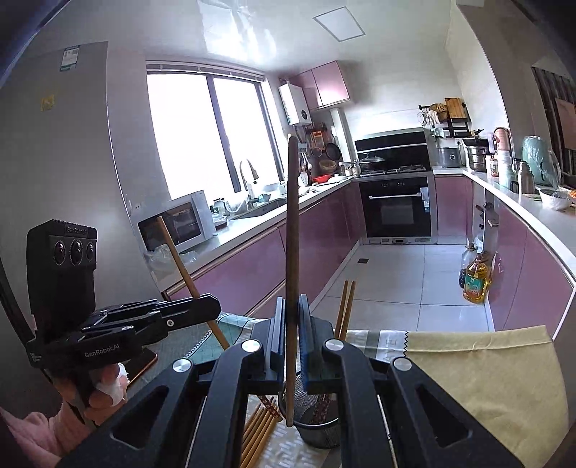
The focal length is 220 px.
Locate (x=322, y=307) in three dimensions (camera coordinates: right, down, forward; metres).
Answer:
(0.250, 0.445, 1.649)

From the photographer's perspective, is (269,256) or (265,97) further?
(265,97)

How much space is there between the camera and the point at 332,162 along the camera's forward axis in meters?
2.62

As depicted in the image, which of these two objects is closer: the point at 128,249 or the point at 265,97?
the point at 128,249

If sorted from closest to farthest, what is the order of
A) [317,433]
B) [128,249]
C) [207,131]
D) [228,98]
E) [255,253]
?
[317,433] → [128,249] → [255,253] → [207,131] → [228,98]

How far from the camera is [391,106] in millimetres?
2032

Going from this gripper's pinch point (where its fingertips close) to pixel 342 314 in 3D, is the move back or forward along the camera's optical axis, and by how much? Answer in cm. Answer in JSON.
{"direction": "forward", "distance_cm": 10.2}

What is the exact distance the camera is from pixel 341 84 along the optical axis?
1992 millimetres

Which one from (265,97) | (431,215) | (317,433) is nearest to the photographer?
(317,433)

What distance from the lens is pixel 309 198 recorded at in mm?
1533

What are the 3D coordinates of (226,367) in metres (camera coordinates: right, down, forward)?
(-0.022, 0.040, 0.066)

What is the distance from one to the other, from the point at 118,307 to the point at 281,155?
244.6cm

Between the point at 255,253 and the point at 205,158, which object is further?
the point at 205,158

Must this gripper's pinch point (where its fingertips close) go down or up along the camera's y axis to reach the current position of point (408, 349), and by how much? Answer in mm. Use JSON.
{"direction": "down", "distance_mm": 130}

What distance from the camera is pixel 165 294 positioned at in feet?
2.31

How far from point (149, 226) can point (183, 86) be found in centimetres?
135.8

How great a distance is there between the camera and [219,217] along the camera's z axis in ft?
4.70

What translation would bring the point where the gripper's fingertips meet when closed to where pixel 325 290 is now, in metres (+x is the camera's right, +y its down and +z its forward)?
(0.291, 0.301, 1.642)

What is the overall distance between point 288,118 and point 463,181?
198.8 cm

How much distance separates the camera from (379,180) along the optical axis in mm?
2066

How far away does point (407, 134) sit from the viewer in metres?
2.02

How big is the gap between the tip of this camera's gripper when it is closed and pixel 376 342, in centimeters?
28.5

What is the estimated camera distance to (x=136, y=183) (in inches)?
40.68

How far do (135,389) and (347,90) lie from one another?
290.0 cm

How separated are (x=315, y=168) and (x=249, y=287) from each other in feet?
6.43

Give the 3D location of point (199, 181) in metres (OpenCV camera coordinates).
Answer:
(-0.695, -0.527, 1.558)

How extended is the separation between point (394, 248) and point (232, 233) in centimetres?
179.9
